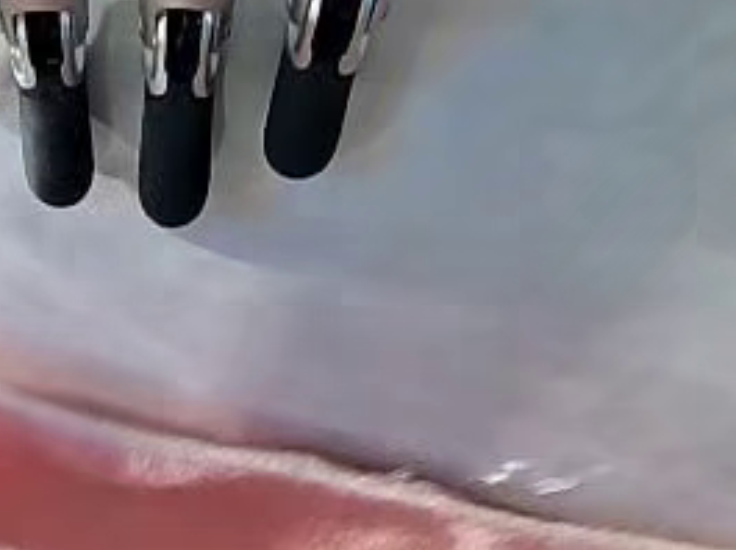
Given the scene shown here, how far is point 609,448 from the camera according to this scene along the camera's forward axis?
0.257 metres

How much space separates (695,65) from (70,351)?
0.168 meters

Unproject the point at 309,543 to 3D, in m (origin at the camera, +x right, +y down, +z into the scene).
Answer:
(-0.015, 0.071, 0.237)

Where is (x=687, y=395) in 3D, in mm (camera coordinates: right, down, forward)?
(73, 29, 241)

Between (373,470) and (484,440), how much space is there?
3.1cm

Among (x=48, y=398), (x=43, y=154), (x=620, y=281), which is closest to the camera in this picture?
(x=43, y=154)

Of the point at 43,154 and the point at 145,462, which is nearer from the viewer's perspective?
the point at 43,154

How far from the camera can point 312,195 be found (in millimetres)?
205

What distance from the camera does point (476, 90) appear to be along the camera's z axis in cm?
18.5

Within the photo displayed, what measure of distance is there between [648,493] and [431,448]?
57 millimetres

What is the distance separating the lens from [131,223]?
21.3cm

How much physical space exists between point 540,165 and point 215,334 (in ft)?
0.305

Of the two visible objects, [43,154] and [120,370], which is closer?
[43,154]

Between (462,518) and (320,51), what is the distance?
0.447ft

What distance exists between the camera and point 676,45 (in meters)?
0.177

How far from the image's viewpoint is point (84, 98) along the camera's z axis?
16.1cm

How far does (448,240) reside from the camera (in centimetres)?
21.2

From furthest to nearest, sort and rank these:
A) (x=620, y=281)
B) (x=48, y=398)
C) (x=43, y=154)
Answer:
(x=48, y=398) > (x=620, y=281) > (x=43, y=154)

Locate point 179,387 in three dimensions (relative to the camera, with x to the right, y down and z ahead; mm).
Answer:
(-54, 33, 252)

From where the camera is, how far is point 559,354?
234 millimetres

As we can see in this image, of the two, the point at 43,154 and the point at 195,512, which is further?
the point at 195,512

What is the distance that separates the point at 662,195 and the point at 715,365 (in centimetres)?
5.4

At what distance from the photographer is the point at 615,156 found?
0.194m
